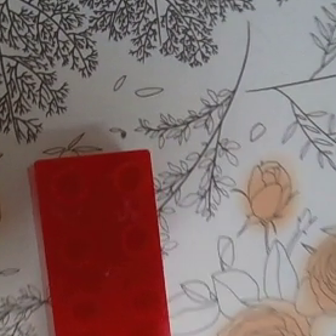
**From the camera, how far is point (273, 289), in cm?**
Roughly 16.2 cm.

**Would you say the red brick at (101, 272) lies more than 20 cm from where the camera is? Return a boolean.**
False

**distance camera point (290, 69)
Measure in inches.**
It's roughly 6.7 in from the lens.

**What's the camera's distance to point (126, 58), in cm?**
About 14.9 cm from the camera.

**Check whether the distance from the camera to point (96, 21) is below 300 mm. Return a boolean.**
True

